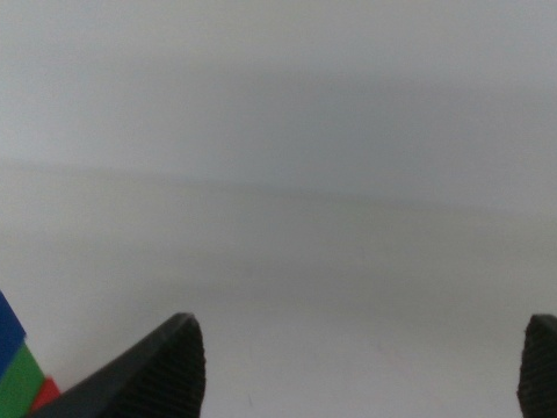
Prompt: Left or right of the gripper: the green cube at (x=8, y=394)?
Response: left

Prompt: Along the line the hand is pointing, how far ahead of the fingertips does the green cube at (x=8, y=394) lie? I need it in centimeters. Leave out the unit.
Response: 20.4

